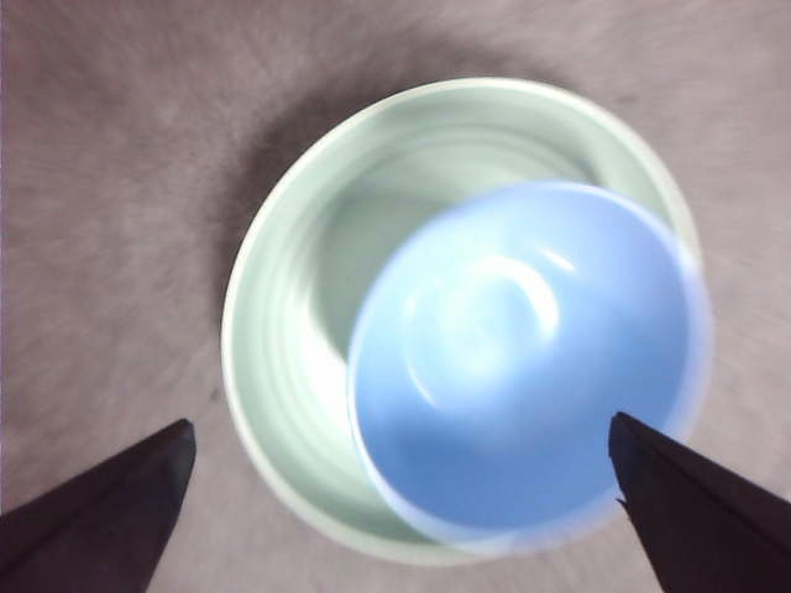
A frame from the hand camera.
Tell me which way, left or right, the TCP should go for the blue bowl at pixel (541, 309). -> I'm going with right.
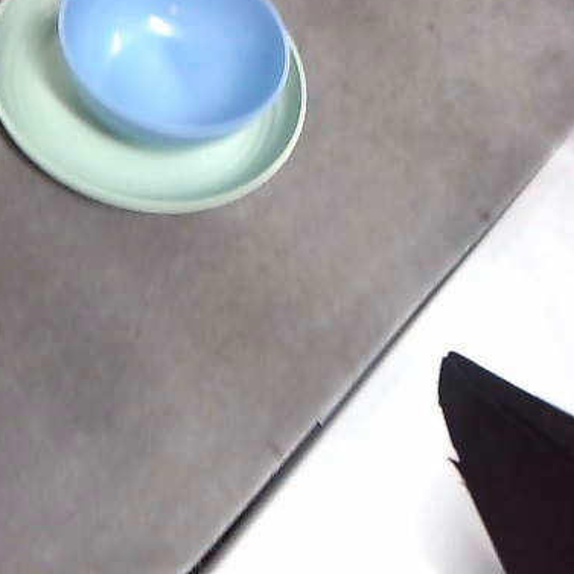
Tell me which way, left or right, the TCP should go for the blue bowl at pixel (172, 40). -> I'm going with left.
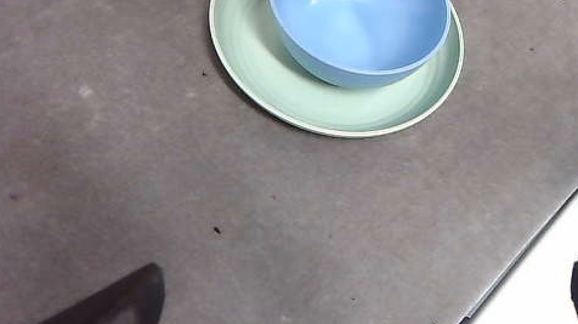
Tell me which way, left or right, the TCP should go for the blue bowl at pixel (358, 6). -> I'm going with left.
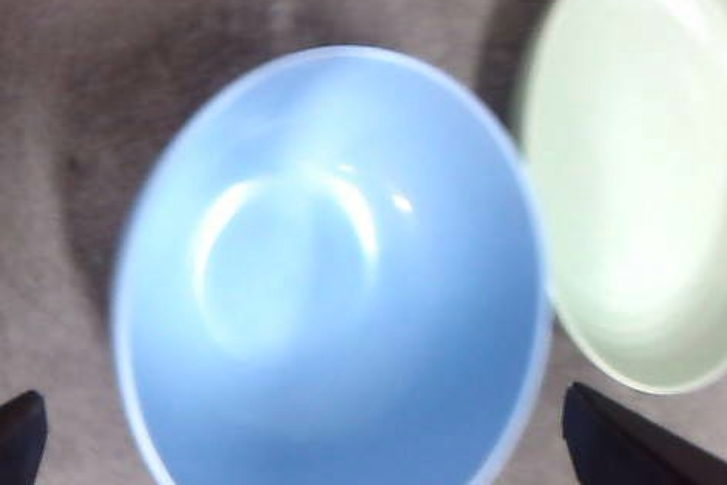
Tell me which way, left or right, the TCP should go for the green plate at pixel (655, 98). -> I'm going with right.
